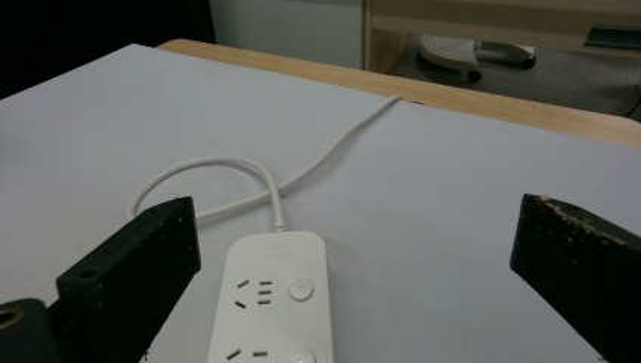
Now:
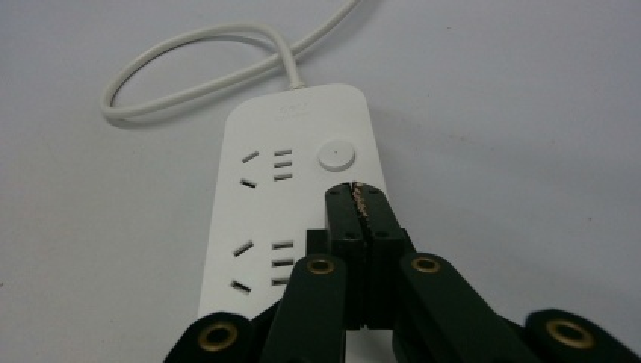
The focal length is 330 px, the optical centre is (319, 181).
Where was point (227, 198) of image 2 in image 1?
[225, 315]
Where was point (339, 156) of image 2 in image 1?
[303, 290]
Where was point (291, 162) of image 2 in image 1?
[270, 291]
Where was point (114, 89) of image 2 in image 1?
[137, 201]
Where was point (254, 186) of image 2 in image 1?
[244, 307]
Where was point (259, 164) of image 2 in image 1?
[248, 290]
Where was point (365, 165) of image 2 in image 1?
[319, 299]
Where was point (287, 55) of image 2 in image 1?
[275, 195]
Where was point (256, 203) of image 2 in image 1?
[244, 320]
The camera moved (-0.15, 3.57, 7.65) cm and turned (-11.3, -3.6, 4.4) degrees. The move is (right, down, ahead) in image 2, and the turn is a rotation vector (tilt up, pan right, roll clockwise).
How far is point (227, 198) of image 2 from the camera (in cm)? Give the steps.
In image 1: (225, 315)
Lens distortion: small
Without the rotation = (225, 315) rotated by (11.3, 3.6, -4.4) degrees = (259, 248)
Disparity in y = 248 - 198 = 50 px
Pixels from centre = 248 - 181 = 67 px
Depth = (focal length * move down - pixels from centre * move ahead) / disparity = (330 * 3.57 - 67 * 7.65) / 50 = (1178.1 - 512.55) / 50 = 665.55 / 50 = 13.3 cm
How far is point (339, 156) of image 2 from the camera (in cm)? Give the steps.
In image 1: (303, 290)
Lens distortion: small
Without the rotation = (303, 290) rotated by (11.3, 3.6, -4.4) degrees = (330, 221)
Disparity in y = 221 - 156 = 65 px
Pixels from centre = 221 - 181 = 40 px
Depth = (focal length * move down - pixels from centre * move ahead) / disparity = (330 * 3.57 - 40 * 7.65) / 65 = (1178.1 - 306) / 65 = 872.1 / 65 = 13.4 cm
